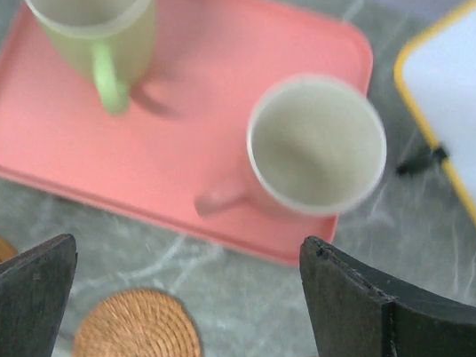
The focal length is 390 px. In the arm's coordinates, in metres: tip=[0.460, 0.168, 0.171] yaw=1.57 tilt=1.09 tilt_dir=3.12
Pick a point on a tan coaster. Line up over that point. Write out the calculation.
Tan coaster: pixel (136, 348)
Spot straight below the gripper: (189, 263)
Gap right in the image ≈ -0.040 m
Gap up in the image ≈ -0.064 m
Image right, in the arm's axes = (cos(yaw), sin(yaw)) = (cos(1.57), sin(1.57)) = (0.001, 1.000)
Image up, in the arm's axes = (-sin(yaw), cos(yaw)) = (-1.000, 0.001)
Move = gap right × image right + gap up × image up = -0.040 × (0.001, 1.000) + (-0.064) × (-1.000, 0.001) = (0.064, -0.040) m
New position = tip + move = (0.460, 0.168) + (0.064, -0.040) = (0.524, 0.128) m
Distance to move = √(0.064² + (-0.040)²) = 0.075 m
Lined up already (within 0.02 m)? 0.075 ≥ 0.02, so no
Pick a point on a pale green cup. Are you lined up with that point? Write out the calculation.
Pale green cup: pixel (115, 30)
Spot straight below the gripper: (189, 263)
Gap right in the image ≈ -0.044 m
Gap up in the image ≈ 0.132 m
Image right, in the arm's axes = (cos(yaw), sin(yaw)) = (cos(1.57), sin(1.57)) = (0.001, 1.000)
Image up, in the arm's axes = (-sin(yaw), cos(yaw)) = (-1.000, 0.001)
Move = gap right × image right + gap up × image up = -0.044 × (0.001, 1.000) + 0.132 × (-1.000, 0.001) = (-0.132, -0.044) m
New position = tip + move = (0.460, 0.168) + (-0.132, -0.044) = (0.328, 0.124) m
Distance to move = √((-0.132)² + (-0.044)²) = 0.139 m
Lined up (within 0.02 m)? 0.139 ≥ 0.02, so no
